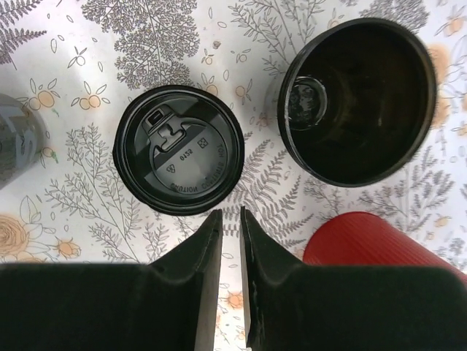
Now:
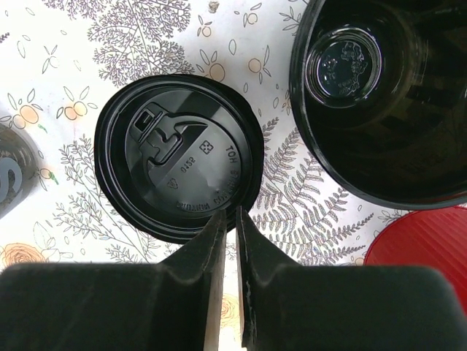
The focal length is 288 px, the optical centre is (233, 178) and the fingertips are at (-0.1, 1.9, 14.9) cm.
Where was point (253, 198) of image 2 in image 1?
[230, 189]
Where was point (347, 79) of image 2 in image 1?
[303, 111]
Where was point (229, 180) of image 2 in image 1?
[216, 170]
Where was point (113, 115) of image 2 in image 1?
[135, 109]
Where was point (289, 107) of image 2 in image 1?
[261, 125]
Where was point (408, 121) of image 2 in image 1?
[341, 142]
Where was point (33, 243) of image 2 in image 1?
[17, 216]
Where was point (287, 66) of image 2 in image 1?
[263, 95]
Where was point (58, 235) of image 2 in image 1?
[45, 210]
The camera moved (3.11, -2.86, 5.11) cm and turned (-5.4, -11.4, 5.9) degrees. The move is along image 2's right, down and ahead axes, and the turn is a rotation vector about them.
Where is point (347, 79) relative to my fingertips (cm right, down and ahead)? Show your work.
Same point in image 1: (303, 111)
Lens distortion: small
Corrected for the turn = (303, 111) rotated by (5.4, 11.4, -5.9) degrees = (361, 65)
Disparity in x = 361 - 347 = 14 px
Pixels from centre = 361 - 233 = 128 px
Depth = (focal length * move right - pixels from centre * move ahead) / disparity = (288 * 3.11 - 128 * 5.11) / 14 = (895.68 - 654.08) / 14 = 241.6 / 14 = 17.3 cm
Right of the camera = (x - centre x) * depth / focal length = (347 - 233) * 17.3 / 288 = 6.8 cm
Down from the camera = (y - centre y) * depth / focal length = (79 - 178) * 17.3 / 288 = -5.9 cm
From the fingertips = (right, down, depth) - fingertips = (6.8, -5.9, 17.3) - (-0.1, 1.9, 14.9) = (6.9, -7.8, 2.4) cm
Would the fingertips close on that exact spot? no
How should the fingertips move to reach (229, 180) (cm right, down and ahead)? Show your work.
Same point in image 1: (216, 170)
Lens distortion: small
Corrected for the turn = (216, 170) rotated by (5.4, 11.4, -5.9) degrees = (271, 141)
Disparity in x = 271 - 229 = 42 px
Pixels from centre = 271 - 233 = 38 px
Depth = (focal length * move right - pixels from centre * move ahead) / disparity = (288 * 3.11 - 38 * 5.11) / 42 = (895.68 - 194.18) / 42 = 701.5 / 42 = 16.7 cm
Right of the camera = (x - centre x) * depth / focal length = (229 - 233) * 16.7 / 288 = -0.2 cm
Down from the camera = (y - centre y) * depth / focal length = (180 - 178) * 16.7 / 288 = 0.1 cm
From the fingertips = (right, down, depth) - fingertips = (-0.2, 0.1, 16.7) - (-0.1, 1.9, 14.9) = (-0.1, -1.8, 1.8) cm
Would the fingertips close on that exact spot? no
